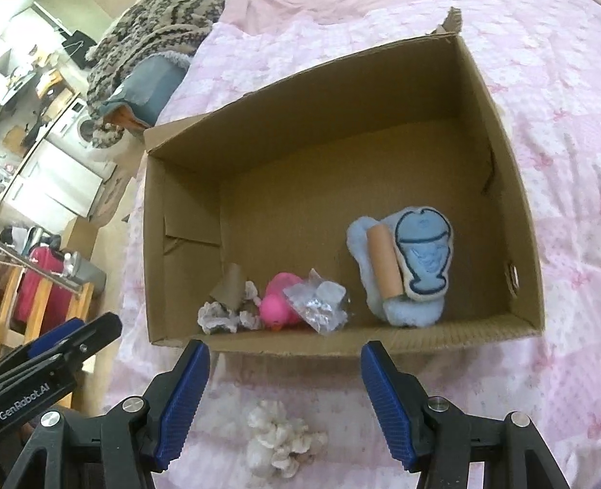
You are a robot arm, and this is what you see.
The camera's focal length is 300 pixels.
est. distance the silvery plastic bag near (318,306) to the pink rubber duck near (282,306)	0.037 m.
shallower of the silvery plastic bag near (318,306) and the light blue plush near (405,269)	The light blue plush.
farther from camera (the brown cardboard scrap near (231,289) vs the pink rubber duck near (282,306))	The brown cardboard scrap.
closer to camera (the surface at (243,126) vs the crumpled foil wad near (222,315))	The surface at (243,126).
